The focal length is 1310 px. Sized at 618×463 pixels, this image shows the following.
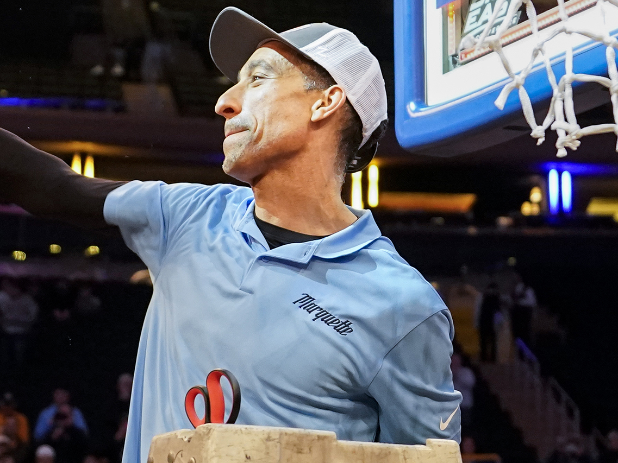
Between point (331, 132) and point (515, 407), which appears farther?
point (515, 407)

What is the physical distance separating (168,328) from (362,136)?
0.68 m

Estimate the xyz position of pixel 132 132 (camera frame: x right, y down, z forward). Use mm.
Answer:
(-2284, -1287, 16886)

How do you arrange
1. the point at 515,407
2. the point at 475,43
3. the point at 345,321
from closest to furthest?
the point at 345,321 → the point at 475,43 → the point at 515,407

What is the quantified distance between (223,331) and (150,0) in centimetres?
1573

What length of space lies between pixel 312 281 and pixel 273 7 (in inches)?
604

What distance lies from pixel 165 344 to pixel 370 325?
448mm

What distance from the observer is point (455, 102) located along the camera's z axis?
4.05 metres

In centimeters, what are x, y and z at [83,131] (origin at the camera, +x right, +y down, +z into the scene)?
(-290, -130, 1678)

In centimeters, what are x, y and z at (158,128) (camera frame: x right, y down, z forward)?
(-193, -132, 1672)

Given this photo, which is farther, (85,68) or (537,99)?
(85,68)

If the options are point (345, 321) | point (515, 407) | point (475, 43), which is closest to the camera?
point (345, 321)

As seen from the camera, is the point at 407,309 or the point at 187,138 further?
the point at 187,138

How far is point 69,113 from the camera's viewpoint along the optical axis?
54.0 ft

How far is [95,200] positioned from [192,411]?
0.87 meters

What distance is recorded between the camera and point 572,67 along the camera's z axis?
3.27 metres

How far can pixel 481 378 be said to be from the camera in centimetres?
1591

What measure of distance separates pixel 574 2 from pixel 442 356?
127cm

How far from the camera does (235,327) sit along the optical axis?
2.71 metres

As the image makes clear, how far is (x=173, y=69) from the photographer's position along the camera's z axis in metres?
16.9

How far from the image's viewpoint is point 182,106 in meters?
16.7

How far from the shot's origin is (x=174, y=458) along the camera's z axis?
2.17m

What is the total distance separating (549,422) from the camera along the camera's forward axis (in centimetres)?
1556
